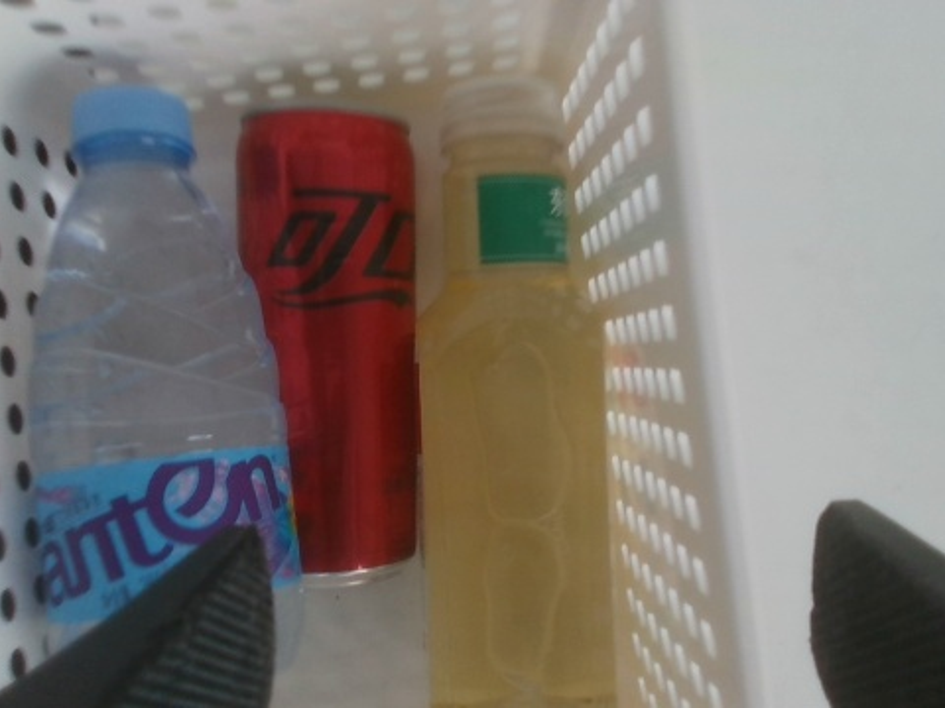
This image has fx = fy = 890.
What is the current distance between the fingertips and the bottle at (x=508, y=335) (m)? Use a full sentence. Right now, the bottle at (x=508, y=335) is 0.143 m from the gripper tips.
Shift the hand to face the slim red can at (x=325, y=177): how much over and up or down (m)? Use a full sentence. Along its own axes, the gripper should go toward the slim red can by 0.061 m to the left and 0.026 m up.
What 3D move, in the hand's own frame, puts the fingertips on the blue cap (m)? Use a full sentence. My fingers reach the blue cap once I move 0.114 m to the left, 0.046 m up and 0.154 m forward.
Teleop check — nudging the hand 0.1 m forward, would it still be short of the slim red can? Return a boolean. True
